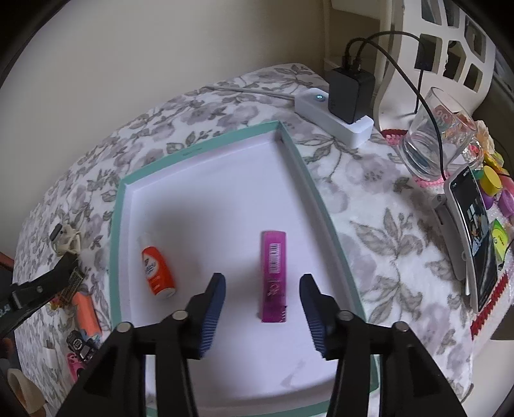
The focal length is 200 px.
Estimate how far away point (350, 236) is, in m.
0.177
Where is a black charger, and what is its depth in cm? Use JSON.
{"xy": [341, 109], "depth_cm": 19.3}
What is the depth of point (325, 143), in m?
0.229
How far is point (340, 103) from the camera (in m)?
0.187
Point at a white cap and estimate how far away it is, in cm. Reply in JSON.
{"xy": [146, 240], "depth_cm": 19.1}
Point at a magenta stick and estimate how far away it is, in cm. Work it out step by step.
Position in the image: (274, 276)
Endpoints: (262, 276), (286, 276)
Apparent span = 286 − 262 = 24 px
Real span ≈ 2.0 cm
Distance from the camera = focal length × real span / apparent span = 200 × 2.0 / 24 = 16.7 cm
